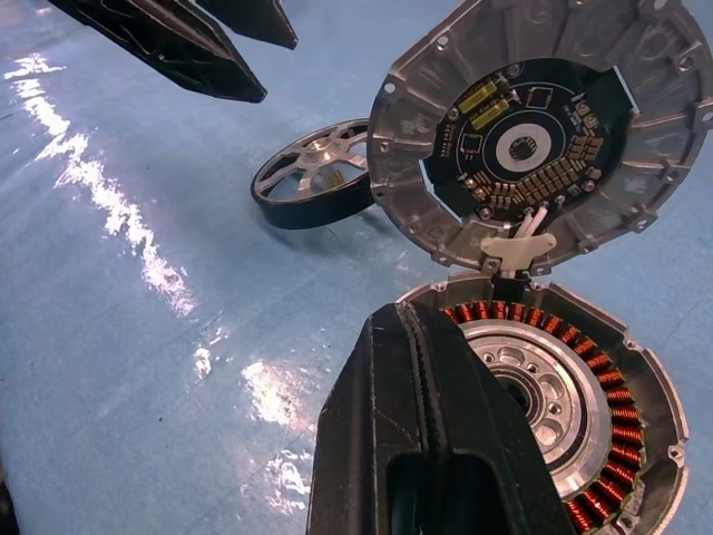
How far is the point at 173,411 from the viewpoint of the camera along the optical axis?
0.178 metres

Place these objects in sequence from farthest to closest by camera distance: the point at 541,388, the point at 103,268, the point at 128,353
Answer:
1. the point at 103,268
2. the point at 128,353
3. the point at 541,388

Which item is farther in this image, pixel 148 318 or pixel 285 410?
pixel 148 318

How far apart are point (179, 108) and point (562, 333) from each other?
31.4 cm

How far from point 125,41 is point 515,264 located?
0.531ft

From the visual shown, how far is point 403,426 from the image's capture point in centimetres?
6.3

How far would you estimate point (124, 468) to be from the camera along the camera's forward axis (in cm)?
16.4

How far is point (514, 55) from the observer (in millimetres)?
114

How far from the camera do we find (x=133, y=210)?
26.4 cm

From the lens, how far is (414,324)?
3.36 inches

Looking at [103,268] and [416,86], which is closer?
[416,86]

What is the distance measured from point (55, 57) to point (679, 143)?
518mm

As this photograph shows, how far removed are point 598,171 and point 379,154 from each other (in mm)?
69

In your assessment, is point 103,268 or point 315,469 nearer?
point 315,469

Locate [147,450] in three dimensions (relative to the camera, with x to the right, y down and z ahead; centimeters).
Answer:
(-7.7, 7.1, 16.8)

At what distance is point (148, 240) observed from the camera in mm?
245

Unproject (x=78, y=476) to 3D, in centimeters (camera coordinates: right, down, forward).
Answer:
(-10.2, 7.9, 16.3)

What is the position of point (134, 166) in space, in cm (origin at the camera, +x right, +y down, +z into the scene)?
(-14.5, -6.7, 29.5)

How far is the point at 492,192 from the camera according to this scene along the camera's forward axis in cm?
14.7

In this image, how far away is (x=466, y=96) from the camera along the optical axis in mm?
125

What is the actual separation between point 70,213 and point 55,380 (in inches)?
4.71

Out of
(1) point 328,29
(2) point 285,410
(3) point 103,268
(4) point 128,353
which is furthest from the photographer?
(1) point 328,29

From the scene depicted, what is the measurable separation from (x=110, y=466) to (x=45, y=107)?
12.88 inches
